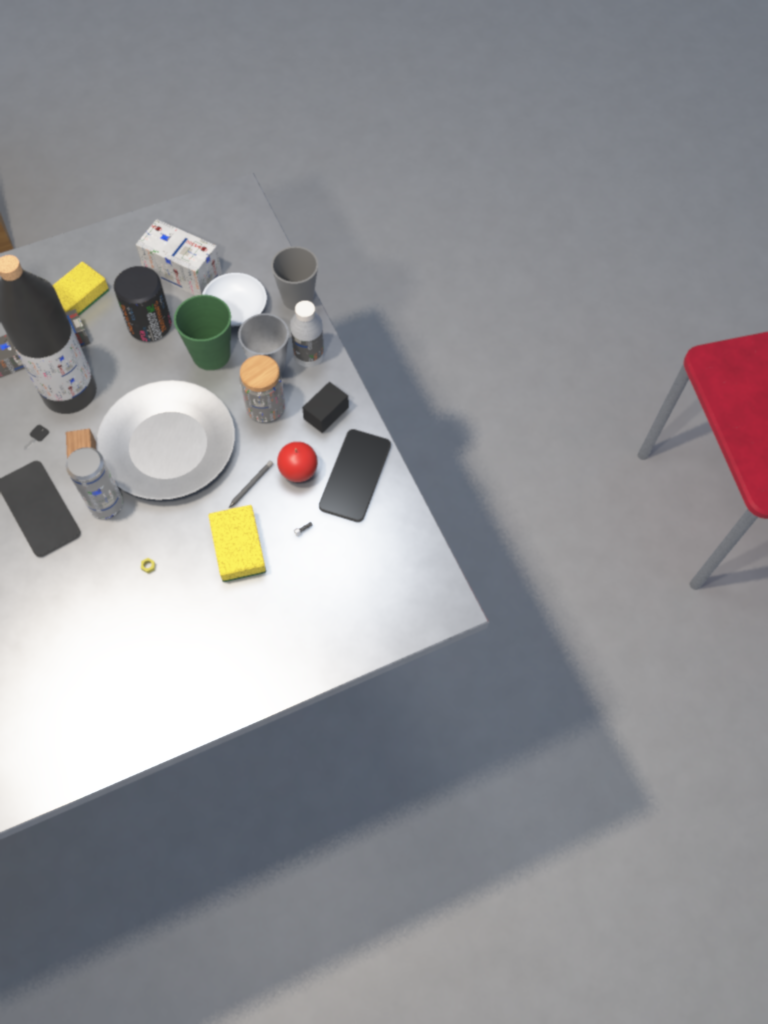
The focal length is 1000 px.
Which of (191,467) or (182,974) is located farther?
(182,974)

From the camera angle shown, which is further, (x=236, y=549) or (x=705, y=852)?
(x=705, y=852)

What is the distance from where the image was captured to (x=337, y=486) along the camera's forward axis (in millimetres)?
1538

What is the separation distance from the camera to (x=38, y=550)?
1483mm

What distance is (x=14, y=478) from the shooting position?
1.53 metres

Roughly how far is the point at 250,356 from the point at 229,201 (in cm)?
39.3

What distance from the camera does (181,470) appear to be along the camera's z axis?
155.0cm

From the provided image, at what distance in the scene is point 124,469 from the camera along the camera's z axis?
1542 millimetres

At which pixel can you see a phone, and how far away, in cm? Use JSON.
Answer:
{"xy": [38, 509], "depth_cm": 151.2}

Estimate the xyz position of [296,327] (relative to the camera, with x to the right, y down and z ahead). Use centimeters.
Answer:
(-13.7, -28.8, 156.2)

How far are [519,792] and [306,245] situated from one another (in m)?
1.67

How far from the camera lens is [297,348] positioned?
1604 mm

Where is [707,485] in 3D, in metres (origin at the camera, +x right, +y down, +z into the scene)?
(0.851, -0.070, 2.629)

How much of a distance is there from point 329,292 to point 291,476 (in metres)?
1.49

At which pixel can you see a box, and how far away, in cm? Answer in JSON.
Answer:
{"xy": [325, 407], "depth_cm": 156.5}

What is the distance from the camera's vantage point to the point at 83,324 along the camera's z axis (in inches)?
65.81

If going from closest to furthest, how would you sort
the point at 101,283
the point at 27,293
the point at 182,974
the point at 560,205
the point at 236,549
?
the point at 27,293 < the point at 236,549 < the point at 101,283 < the point at 182,974 < the point at 560,205

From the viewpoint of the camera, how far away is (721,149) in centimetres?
315.4

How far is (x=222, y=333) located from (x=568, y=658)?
4.200 feet
